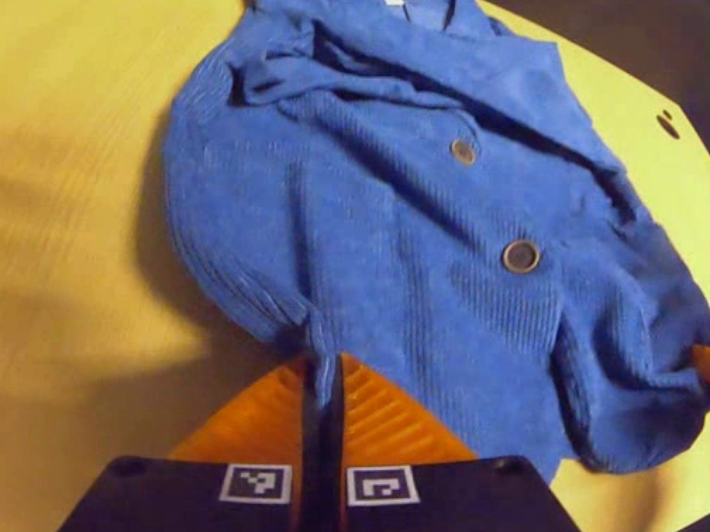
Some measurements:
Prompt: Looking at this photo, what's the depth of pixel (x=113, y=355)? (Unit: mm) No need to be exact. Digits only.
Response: 180

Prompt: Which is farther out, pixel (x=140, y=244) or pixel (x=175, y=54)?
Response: pixel (x=175, y=54)

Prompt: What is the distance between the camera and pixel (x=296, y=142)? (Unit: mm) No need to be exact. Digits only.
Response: 262

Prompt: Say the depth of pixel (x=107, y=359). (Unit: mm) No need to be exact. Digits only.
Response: 177

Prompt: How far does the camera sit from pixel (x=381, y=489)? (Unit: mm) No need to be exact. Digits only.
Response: 85

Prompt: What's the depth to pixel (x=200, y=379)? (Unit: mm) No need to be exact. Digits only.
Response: 190

